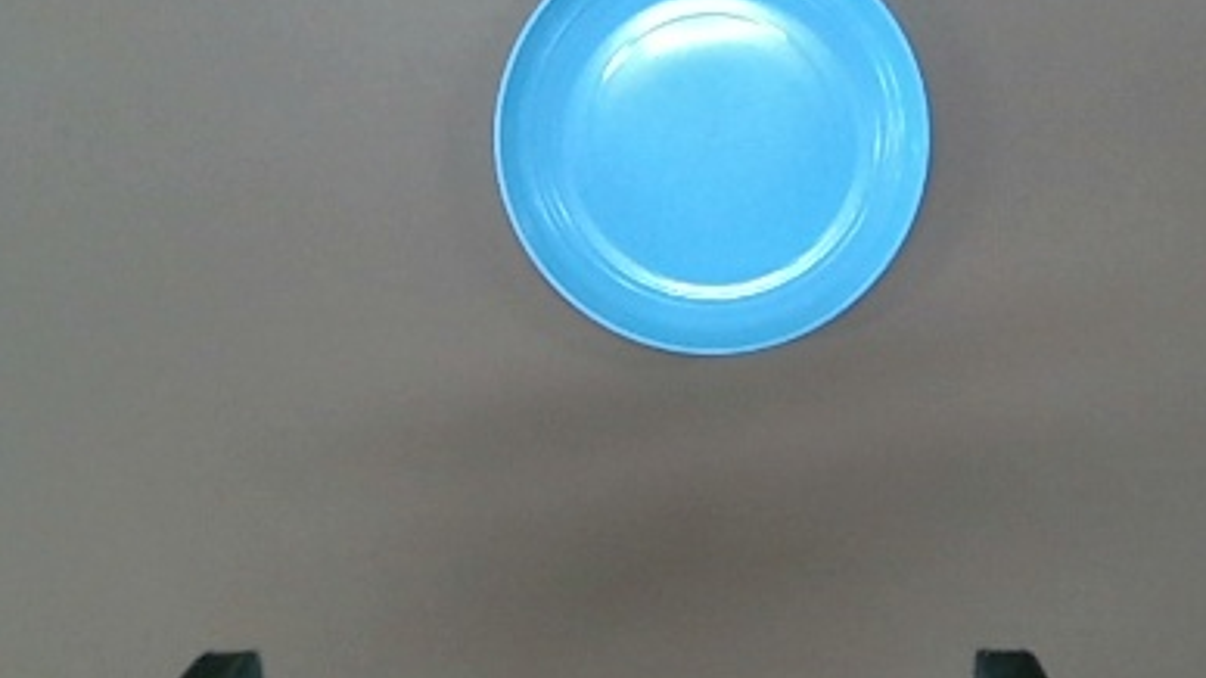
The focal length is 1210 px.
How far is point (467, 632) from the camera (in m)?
0.597
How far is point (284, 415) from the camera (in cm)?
58.5
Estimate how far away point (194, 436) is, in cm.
58.6
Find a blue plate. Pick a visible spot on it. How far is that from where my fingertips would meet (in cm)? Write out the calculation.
Where the fingertips would meet: pixel (620, 677), depth ≈ 16.4 cm
Blue plate: pixel (710, 122), depth ≈ 56.5 cm
Ahead = object depth - fingertip depth = 56.5 - 16.4 = 40.1 cm
Right of the fingertips ≈ 1.7 cm
Down from the fingertips ≈ -10.9 cm
Distance = sqrt(ahead^2 + right^2 + down^2) = sqrt(40.1^2 + 1.7^2 + (-10.9)^2) = 41.6 cm
